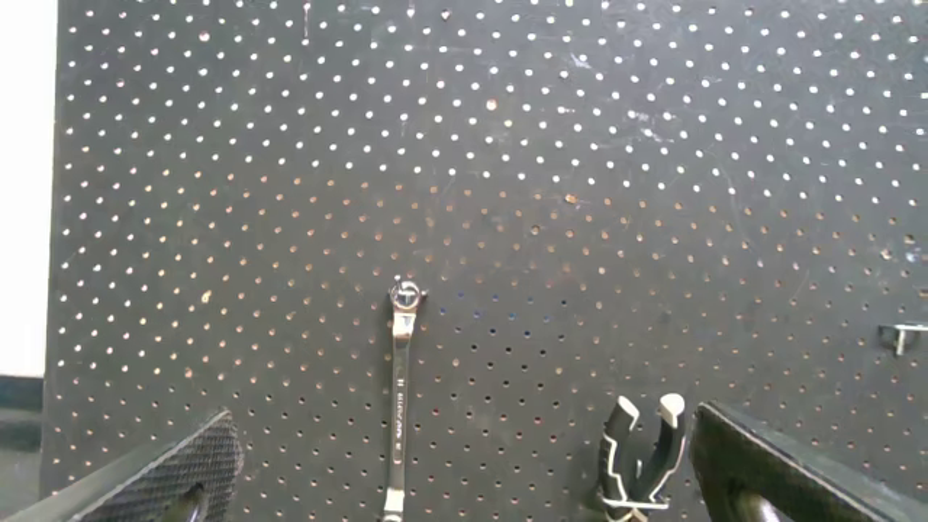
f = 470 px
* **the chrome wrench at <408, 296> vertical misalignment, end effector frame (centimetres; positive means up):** -10.5
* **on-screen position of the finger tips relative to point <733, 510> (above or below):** above
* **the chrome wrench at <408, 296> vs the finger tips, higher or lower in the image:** higher
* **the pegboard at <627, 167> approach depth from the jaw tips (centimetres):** 28.2
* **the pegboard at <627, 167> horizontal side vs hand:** right
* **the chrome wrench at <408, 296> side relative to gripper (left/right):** left
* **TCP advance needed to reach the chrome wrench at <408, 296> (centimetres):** 22.8
